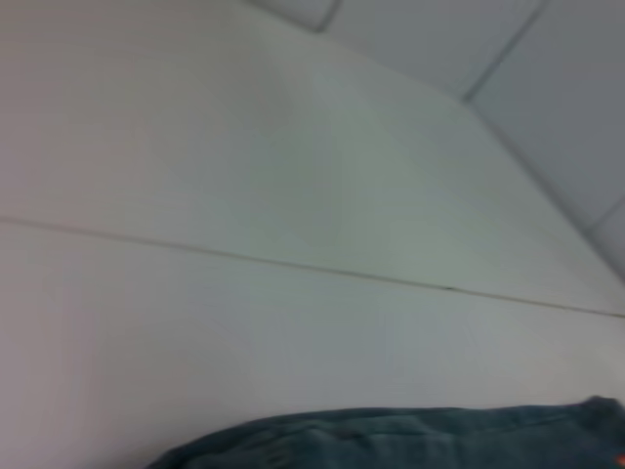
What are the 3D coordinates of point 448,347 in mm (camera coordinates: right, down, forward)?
(121, 93, 505)

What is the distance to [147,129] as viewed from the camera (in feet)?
1.682

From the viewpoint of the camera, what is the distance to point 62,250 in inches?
14.07

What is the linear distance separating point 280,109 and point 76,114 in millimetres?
281

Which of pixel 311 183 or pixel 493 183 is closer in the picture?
pixel 311 183

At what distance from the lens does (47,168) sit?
0.406 m

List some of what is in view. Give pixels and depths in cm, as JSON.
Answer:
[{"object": "shorts", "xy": [410, 440], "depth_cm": 38.3}]

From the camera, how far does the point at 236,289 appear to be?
41.3cm

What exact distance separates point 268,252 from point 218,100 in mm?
236

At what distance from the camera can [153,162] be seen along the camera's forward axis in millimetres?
478

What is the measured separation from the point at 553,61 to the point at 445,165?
36.8 centimetres

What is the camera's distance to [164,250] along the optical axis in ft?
1.326

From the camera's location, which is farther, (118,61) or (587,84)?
(587,84)

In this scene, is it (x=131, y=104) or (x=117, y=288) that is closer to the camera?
(x=117, y=288)

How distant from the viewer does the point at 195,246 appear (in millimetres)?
426

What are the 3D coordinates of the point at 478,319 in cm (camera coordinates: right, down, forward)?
(16.4, 7.9, 56.9)

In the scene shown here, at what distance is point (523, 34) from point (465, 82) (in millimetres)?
133

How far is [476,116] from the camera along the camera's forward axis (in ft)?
3.899
